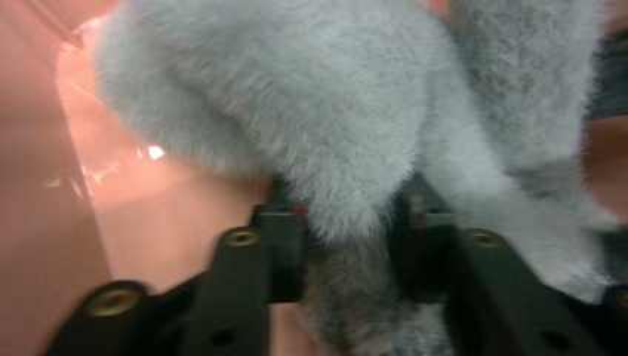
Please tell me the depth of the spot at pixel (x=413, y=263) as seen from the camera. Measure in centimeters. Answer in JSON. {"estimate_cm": 7.6}
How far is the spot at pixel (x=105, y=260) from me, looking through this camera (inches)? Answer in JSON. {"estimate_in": 5.0}
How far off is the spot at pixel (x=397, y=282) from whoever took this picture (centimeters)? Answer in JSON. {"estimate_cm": 8.4}
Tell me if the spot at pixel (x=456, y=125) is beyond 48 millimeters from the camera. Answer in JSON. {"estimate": true}
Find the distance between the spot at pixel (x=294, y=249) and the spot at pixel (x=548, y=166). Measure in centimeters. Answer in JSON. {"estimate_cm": 9.1}
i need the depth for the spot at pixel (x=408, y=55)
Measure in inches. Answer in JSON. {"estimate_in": 3.7}
